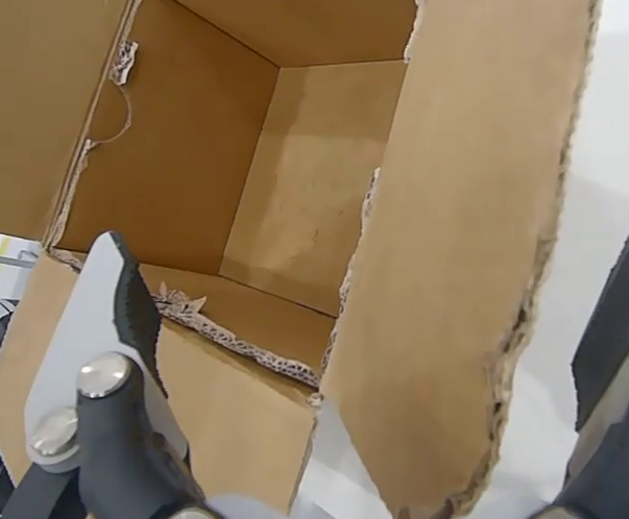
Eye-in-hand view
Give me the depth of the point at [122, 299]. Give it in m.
roughly 0.102 m
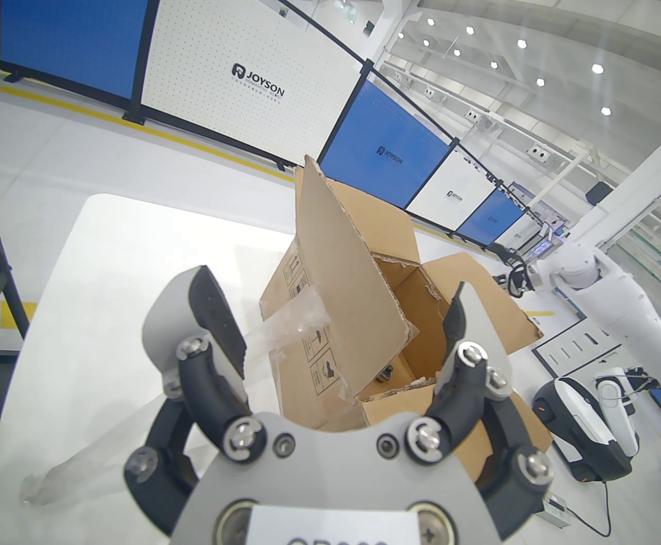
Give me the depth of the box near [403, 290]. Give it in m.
roughly 0.555 m
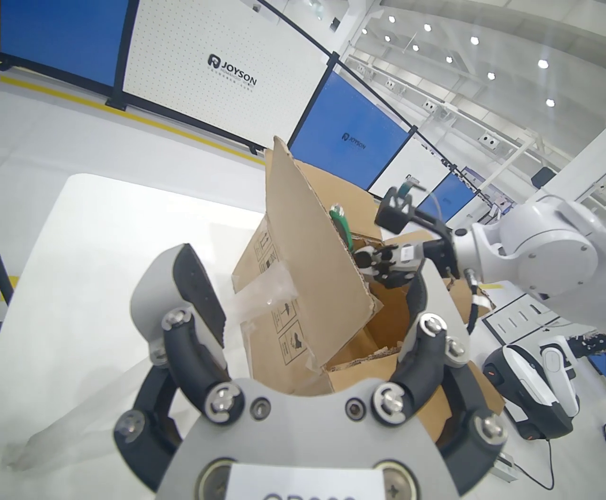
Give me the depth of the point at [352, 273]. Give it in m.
roughly 0.145 m
